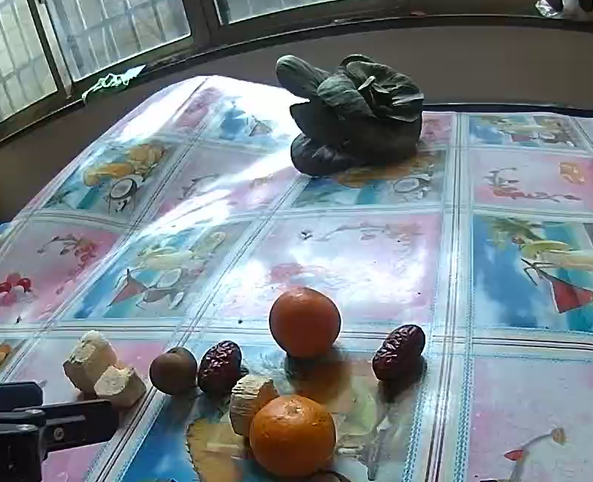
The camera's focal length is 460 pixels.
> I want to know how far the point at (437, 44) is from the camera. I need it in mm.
About 1147 mm.
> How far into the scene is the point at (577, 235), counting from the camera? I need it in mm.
About 278 mm.
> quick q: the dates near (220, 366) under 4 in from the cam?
No.
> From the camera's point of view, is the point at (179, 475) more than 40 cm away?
No.
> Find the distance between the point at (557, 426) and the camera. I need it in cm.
About 15.6 cm.
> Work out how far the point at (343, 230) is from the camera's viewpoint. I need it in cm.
About 33.7 cm.
